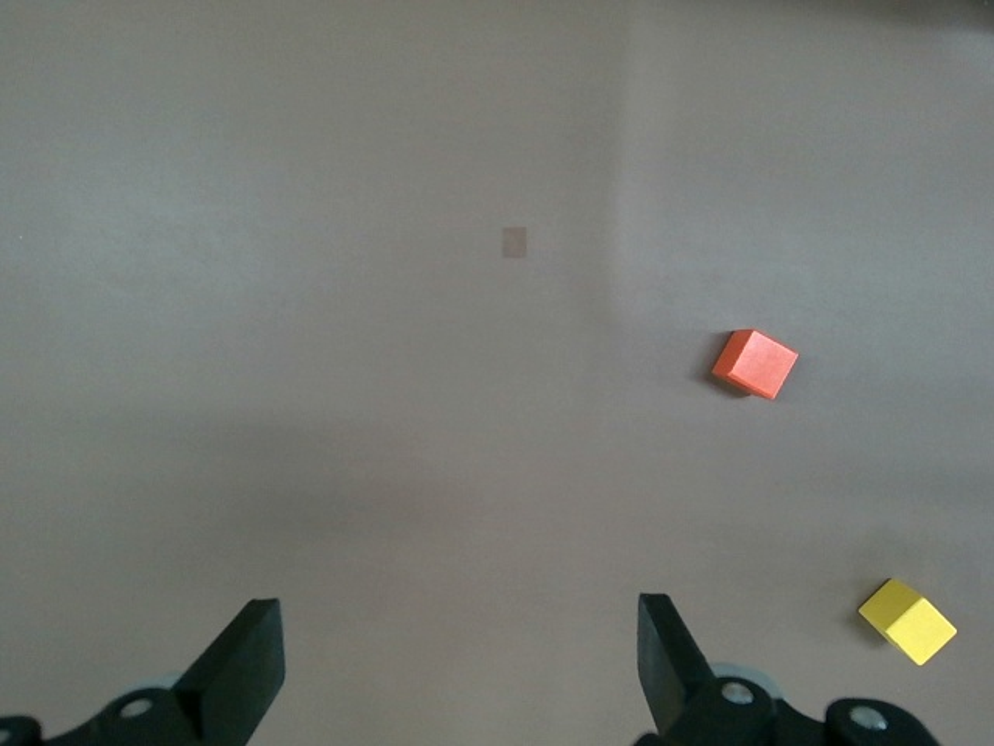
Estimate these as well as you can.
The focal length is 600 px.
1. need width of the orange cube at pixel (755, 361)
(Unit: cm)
6 cm.
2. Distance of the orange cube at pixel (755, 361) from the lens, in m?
0.55 m.
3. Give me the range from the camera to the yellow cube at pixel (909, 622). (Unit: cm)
56 cm.
